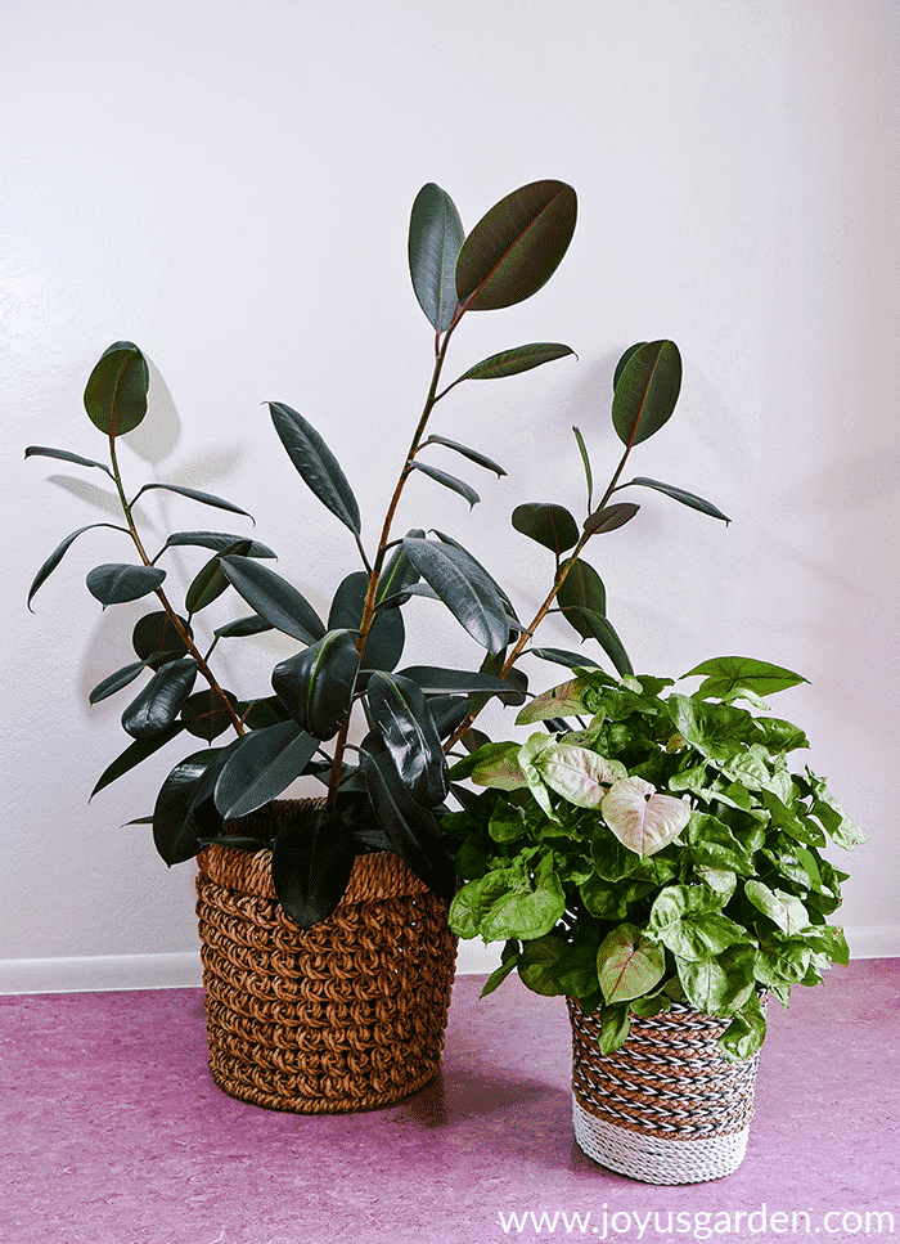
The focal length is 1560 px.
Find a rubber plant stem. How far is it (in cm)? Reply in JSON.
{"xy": [382, 552], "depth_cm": 195.1}
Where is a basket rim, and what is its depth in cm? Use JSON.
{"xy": [259, 866], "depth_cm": 204.1}
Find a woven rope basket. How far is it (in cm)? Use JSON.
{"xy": [323, 983], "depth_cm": 203.1}
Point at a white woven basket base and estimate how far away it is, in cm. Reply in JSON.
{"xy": [657, 1152], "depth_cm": 191.9}
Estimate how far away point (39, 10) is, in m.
2.42
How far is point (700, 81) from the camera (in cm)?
258.1
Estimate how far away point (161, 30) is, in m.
2.45
